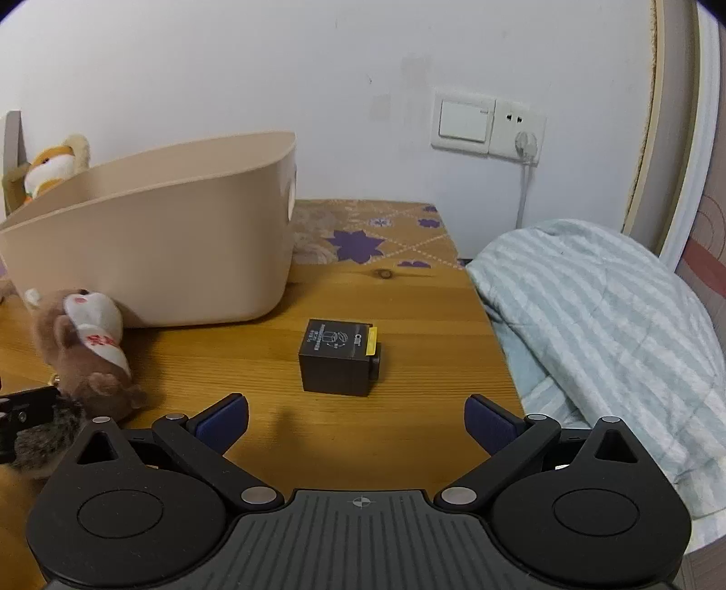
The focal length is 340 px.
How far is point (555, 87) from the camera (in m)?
0.35
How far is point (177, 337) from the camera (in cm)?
24.1
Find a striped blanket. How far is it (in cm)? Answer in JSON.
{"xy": [598, 330], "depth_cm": 24.9}
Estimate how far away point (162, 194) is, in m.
0.17
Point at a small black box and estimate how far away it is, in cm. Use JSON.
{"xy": [339, 355], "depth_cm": 18.6}
